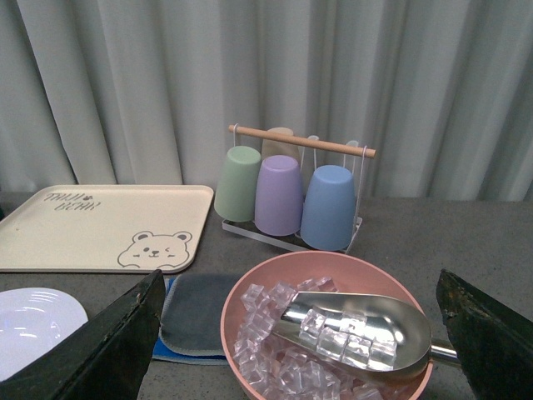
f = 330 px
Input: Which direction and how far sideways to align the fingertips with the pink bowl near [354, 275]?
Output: 3.8 in right
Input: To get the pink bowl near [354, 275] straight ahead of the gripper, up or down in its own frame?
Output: down
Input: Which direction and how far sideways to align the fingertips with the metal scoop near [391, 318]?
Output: 4.4 in right
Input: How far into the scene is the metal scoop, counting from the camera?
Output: 12.4 in
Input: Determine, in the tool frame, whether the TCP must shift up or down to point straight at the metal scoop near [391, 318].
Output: down
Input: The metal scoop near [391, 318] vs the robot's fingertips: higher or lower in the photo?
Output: lower
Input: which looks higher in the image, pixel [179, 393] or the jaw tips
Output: the jaw tips
